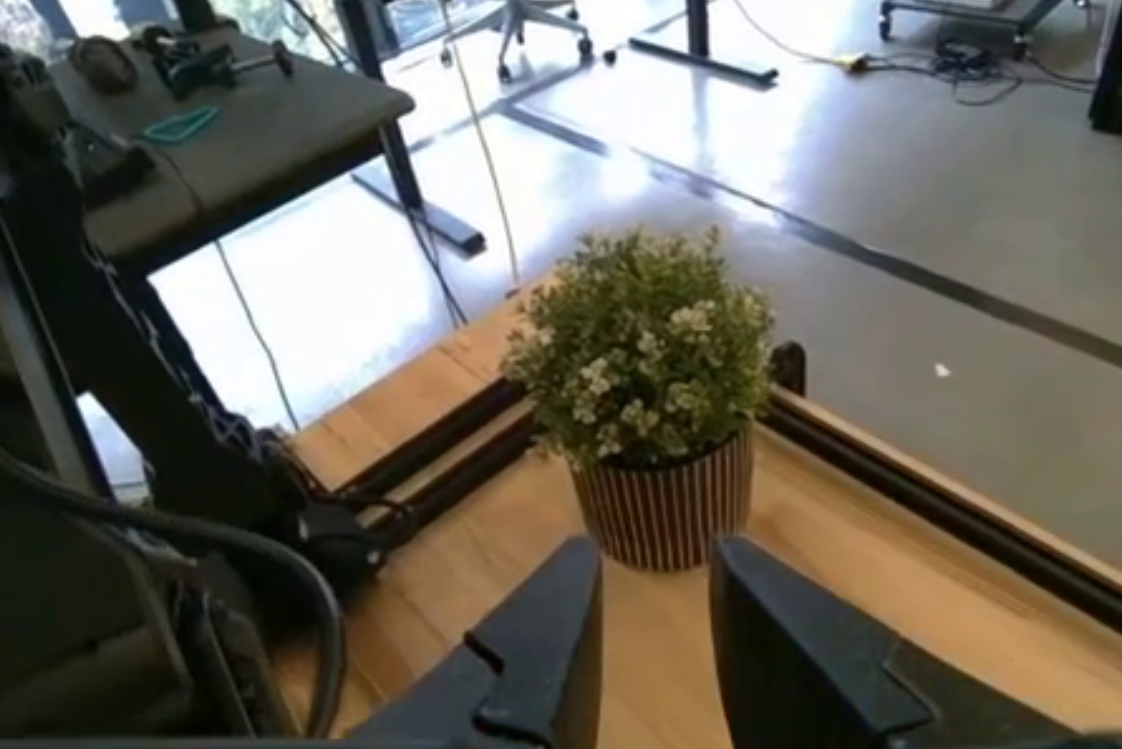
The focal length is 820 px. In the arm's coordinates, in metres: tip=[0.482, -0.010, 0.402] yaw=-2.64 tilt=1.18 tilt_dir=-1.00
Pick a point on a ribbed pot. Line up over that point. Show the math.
Ribbed pot: pixel (666, 505)
Spot straight below the gripper: below the picture
Error right in the picture ≈ -0.014 m
Error up in the picture ≈ 0.291 m
Picture right, in the arm's axes = (cos(yaw), sin(yaw)) = (cos(-2.64), sin(-2.64)) = (-0.877, -0.481)
Picture up, in the arm's axes = (-sin(yaw), cos(yaw)) = (0.481, -0.877)
Move = error right · picture right + error up · picture up = -0.014 · (-0.877, -0.481) + 0.291 · (0.481, -0.877) = (0.152, -0.248) m
Goal = tip + move = (0.482, -0.010) + (0.152, -0.248) = (0.634, -0.258) m
Length of the move = √(0.152² + (-0.248)²) = 0.291 m
Lined up before moving (within 0.02 m)? 0.291 ≥ 0.02, so no
